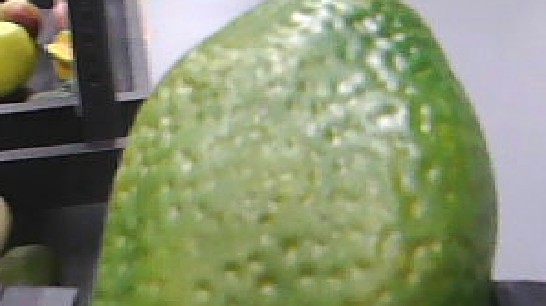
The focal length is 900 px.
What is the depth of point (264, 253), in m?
0.101
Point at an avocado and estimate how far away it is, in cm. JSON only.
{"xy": [292, 248], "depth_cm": 10.1}
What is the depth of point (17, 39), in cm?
128.9
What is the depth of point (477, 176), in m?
0.113
